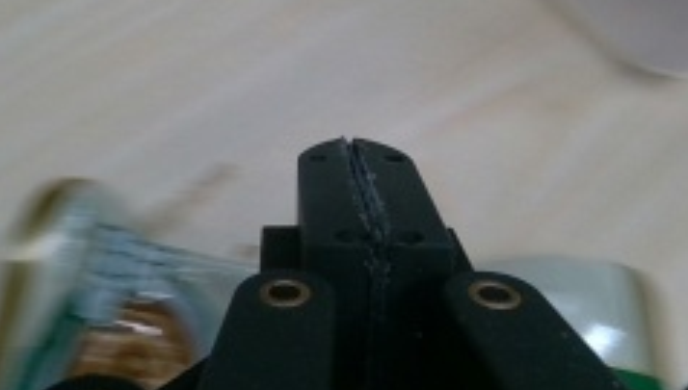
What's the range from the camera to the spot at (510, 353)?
Somewhere near 6.5 centimeters.
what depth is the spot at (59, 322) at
It's about 15.3 centimeters away.
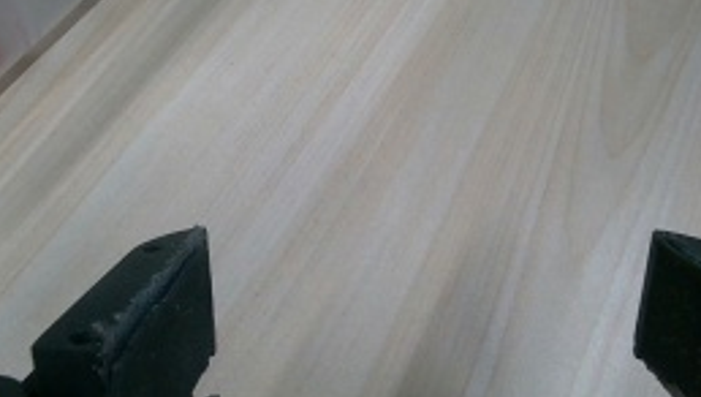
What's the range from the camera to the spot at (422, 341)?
Somewhere near 14.2 centimeters.
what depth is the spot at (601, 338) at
It's about 14.8 centimeters away.
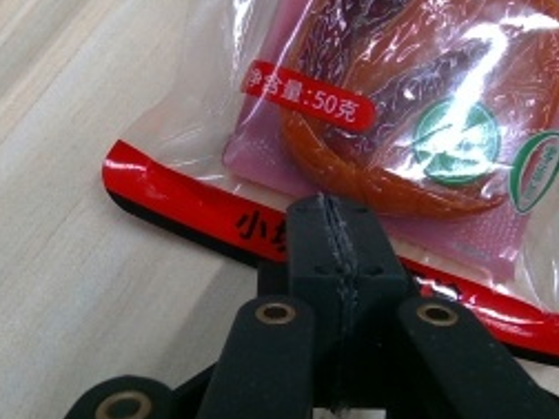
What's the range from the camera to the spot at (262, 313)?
Somewhere near 7.0 centimeters.
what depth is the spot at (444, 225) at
It's about 9.1 centimeters away.
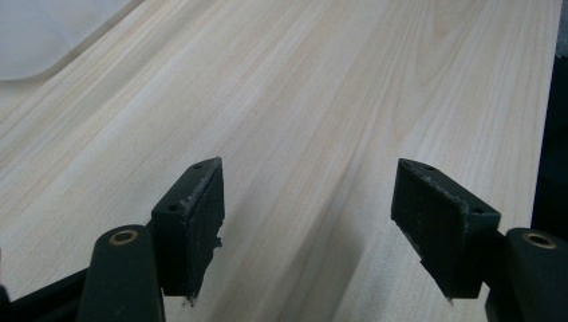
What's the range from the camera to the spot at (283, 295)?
Somewhere near 11.0 centimeters.
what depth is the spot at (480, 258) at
It's about 6.6 centimeters away.
